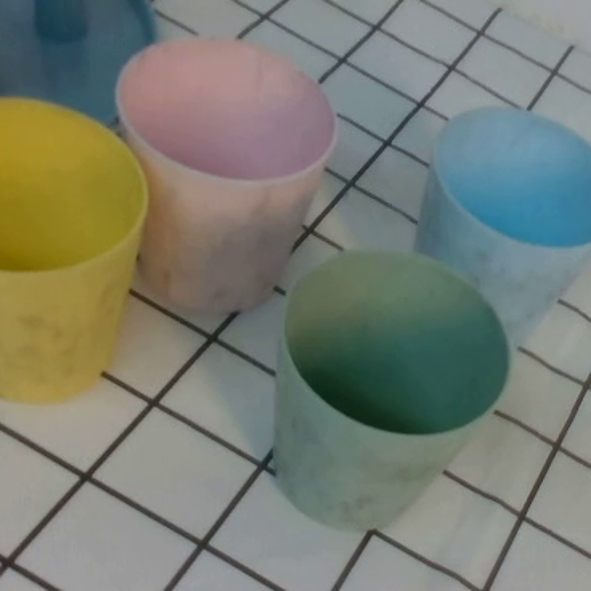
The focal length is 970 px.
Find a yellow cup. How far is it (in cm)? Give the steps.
Pixel: (26, 195)
Opposite edges: (27, 100), (27, 400)
Apparent span = 400 − 100 = 300 px
True span ≈ 10.3 cm
Depth = focal length × true span / apparent span = 970 × 10.3 / 300 = 33.3 cm
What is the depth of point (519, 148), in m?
0.403
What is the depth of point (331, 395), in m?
0.374
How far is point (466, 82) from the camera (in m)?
0.536
